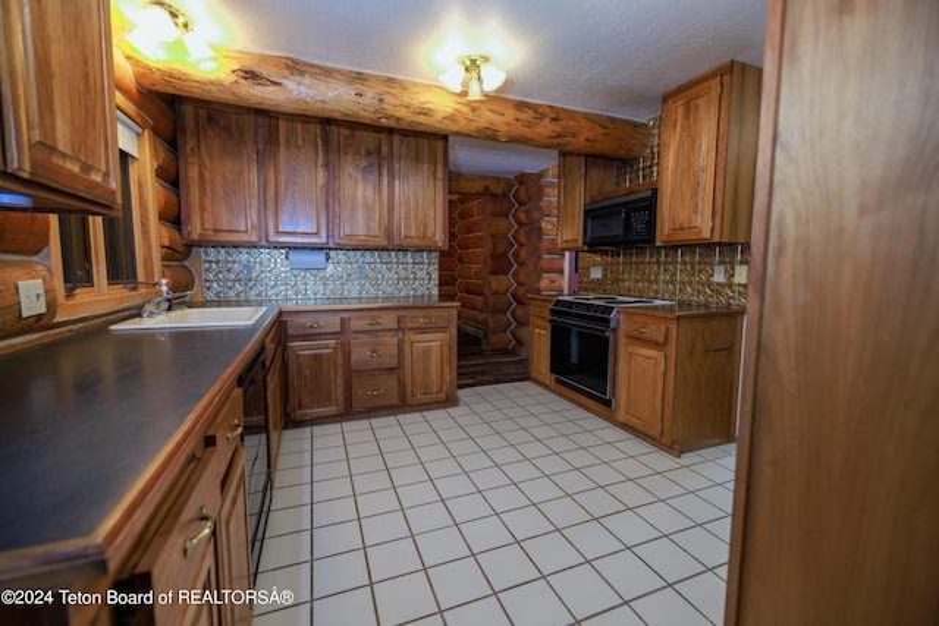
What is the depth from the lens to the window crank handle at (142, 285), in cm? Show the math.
Edges: (119, 284), (160, 284)
True span across the line of sight ≈ 22.8 cm
Span in pixels = 160 - 119 = 41 px
Focal length ≈ 410 px
Distance from the camera = focal length * true span / span in pixels = 410 * 22.8 / 41 = 228.0 cm
